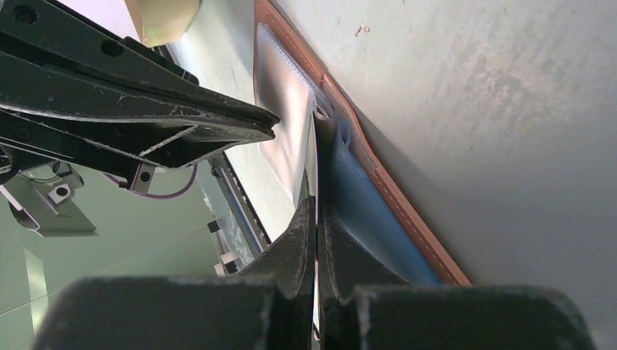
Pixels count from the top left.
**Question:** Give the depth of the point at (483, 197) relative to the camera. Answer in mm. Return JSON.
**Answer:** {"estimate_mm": 88}

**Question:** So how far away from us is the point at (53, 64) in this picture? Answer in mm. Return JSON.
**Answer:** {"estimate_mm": 160}

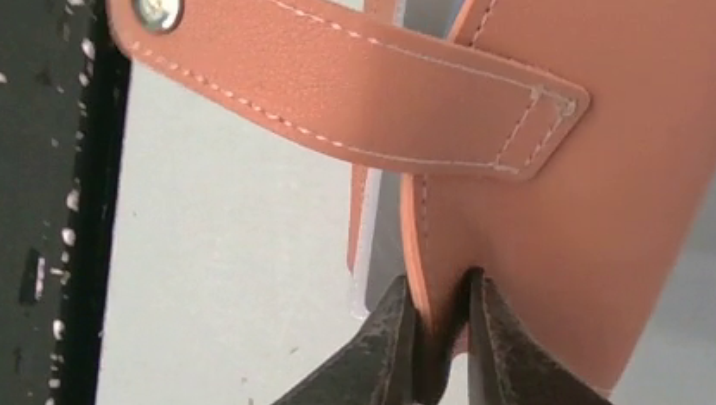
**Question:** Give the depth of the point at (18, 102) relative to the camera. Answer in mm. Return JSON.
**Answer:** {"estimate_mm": 279}

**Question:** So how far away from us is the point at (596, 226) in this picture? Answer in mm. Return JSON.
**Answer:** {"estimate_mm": 137}

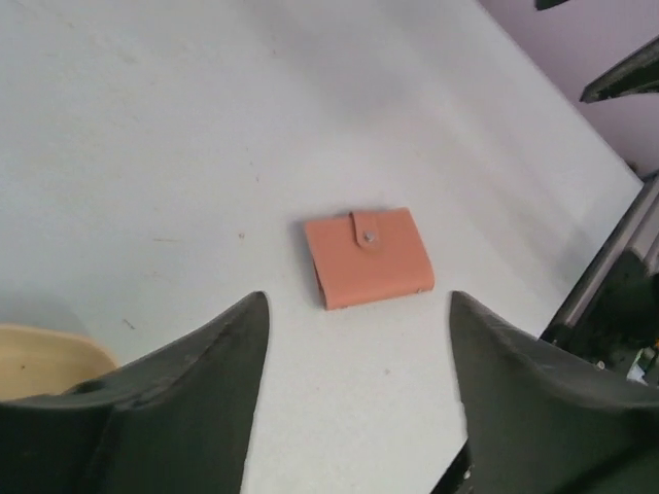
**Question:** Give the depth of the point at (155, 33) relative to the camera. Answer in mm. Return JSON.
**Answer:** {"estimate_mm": 421}

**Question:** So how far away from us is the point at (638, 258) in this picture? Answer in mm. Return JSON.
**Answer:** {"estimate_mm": 518}

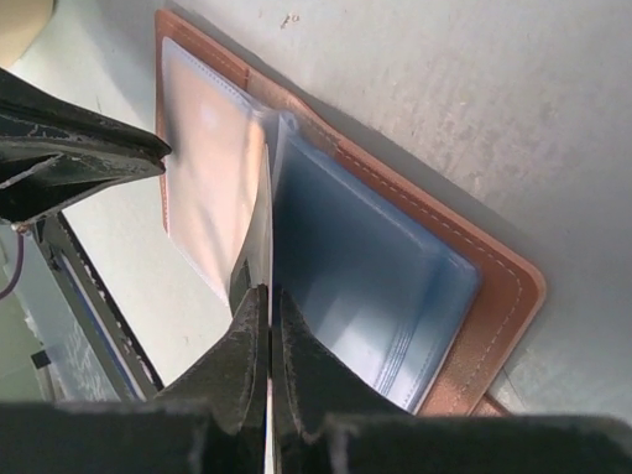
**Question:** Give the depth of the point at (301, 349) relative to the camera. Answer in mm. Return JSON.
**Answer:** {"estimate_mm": 100}

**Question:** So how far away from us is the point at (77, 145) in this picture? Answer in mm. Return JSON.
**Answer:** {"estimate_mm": 182}

